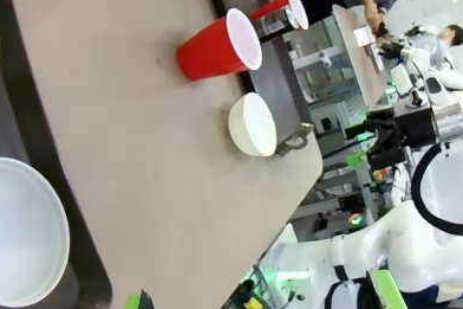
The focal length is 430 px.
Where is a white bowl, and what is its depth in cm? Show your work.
Pixel: (252, 121)
Opposite edges: (252, 92), (252, 155)
Span in pixels = 155 - 92 = 63 px
Real span ≈ 11.3 cm
Depth = focal length * real span / span in pixels = 430 * 11.3 / 63 = 77.1 cm
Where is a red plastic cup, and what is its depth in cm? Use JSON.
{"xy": [225, 47], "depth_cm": 61.6}
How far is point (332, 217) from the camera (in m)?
2.534
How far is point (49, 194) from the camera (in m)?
0.357
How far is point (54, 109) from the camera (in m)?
0.441
